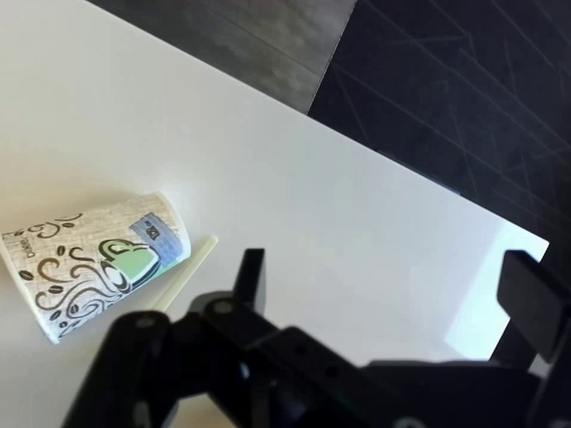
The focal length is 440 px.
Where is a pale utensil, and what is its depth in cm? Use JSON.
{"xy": [185, 276], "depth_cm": 41.0}
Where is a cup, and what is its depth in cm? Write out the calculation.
Position in the image: (94, 262)
Edges: (20, 292), (170, 206)
Apparent size = √((170 − 20)² + (292 − 206)²) = 173 px
True size ≈ 11.2 cm
Depth = focal length × true size ÷ apparent size = 440 × 11.2 ÷ 173 = 28.5 cm
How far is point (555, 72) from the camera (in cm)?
188.9
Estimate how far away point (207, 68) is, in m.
0.362
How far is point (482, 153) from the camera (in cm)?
180.6
